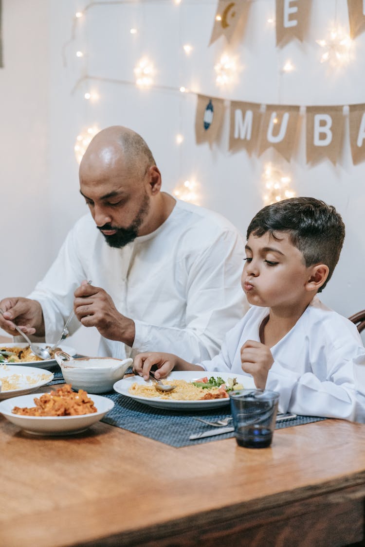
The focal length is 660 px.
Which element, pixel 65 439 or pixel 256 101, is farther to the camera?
pixel 256 101

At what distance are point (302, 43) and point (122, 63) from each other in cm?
139

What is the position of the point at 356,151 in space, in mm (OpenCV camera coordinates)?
(648, -454, 2441)

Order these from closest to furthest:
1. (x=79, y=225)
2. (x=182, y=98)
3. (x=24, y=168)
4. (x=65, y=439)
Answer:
(x=65, y=439) < (x=79, y=225) < (x=182, y=98) < (x=24, y=168)

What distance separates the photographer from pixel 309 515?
100 centimetres

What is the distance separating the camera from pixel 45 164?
14.1ft

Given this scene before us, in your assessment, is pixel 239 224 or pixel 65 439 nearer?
pixel 65 439

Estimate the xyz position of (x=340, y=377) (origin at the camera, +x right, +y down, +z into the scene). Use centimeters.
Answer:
(34, 22, 142)

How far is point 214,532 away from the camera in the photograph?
89cm

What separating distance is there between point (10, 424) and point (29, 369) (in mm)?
430

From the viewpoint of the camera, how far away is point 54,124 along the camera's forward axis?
427cm

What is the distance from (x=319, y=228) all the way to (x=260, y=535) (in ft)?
2.97

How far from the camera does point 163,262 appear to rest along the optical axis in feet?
8.02

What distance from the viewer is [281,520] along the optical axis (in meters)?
0.96

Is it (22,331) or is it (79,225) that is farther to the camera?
(79,225)

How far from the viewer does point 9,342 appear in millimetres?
2584

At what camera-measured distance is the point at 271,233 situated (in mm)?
1645

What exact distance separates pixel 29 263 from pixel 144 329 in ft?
7.76

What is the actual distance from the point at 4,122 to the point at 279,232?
9.36 feet

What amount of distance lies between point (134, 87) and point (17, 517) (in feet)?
10.1

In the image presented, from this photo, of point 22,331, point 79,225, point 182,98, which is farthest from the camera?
point 182,98

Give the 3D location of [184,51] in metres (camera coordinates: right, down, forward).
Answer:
(0.01, -1.10, 3.24)

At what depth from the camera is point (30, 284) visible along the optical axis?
4.28m
